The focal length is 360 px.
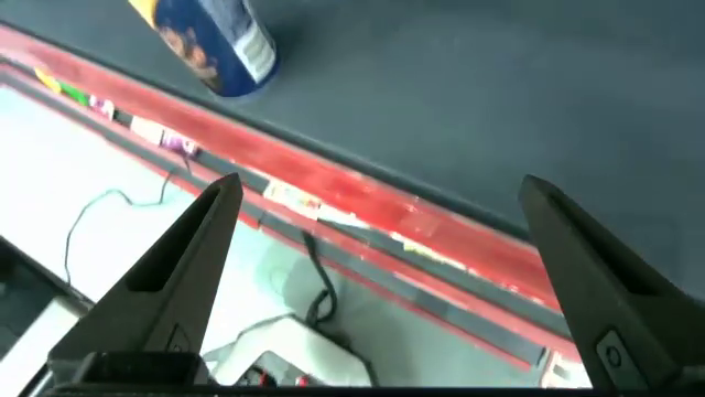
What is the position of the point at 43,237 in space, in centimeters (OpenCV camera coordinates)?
(-138.6, 16.8, 162.8)

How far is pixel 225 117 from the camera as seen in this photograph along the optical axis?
0.273m

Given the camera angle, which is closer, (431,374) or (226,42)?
(226,42)

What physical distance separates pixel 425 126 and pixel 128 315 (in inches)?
7.89

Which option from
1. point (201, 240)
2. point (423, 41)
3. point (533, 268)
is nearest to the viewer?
point (201, 240)

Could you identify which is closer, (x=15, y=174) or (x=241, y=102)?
(x=241, y=102)

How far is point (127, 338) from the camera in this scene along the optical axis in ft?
0.210

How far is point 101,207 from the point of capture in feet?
5.210

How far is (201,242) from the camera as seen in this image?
0.290 feet

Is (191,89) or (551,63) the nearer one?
(551,63)

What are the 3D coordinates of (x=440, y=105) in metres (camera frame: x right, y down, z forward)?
(0.059, -0.062, 0.236)

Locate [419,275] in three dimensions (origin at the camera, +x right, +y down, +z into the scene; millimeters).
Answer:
(118, 126, 609)

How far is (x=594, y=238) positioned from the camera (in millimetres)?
92

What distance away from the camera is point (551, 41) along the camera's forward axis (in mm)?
236

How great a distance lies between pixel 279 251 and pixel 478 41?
111.7 centimetres

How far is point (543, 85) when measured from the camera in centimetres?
22.6

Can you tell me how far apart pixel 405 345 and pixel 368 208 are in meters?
0.914

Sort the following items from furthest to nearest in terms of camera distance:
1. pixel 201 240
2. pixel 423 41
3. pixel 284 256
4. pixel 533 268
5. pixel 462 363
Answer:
pixel 284 256, pixel 462 363, pixel 423 41, pixel 533 268, pixel 201 240

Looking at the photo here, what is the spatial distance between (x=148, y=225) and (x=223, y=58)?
1.473 m

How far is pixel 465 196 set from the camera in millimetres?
211

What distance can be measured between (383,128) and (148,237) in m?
1.502

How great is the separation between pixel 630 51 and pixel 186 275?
278 mm

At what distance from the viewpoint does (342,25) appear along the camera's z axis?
10.81 inches
